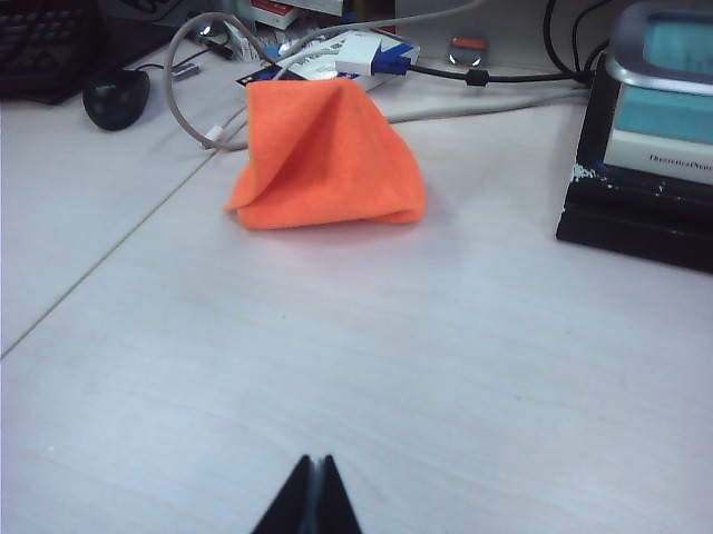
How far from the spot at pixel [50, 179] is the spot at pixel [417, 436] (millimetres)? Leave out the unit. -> 418
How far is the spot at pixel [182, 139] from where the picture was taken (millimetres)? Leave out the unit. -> 516
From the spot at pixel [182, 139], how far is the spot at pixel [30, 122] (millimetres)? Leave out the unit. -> 189
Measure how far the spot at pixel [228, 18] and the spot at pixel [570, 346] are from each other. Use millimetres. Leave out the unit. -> 581
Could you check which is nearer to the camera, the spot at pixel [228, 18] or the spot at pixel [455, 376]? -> spot at pixel [455, 376]
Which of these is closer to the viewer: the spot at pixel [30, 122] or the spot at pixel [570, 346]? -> spot at pixel [570, 346]
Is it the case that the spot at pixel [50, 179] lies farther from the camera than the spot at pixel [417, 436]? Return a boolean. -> True
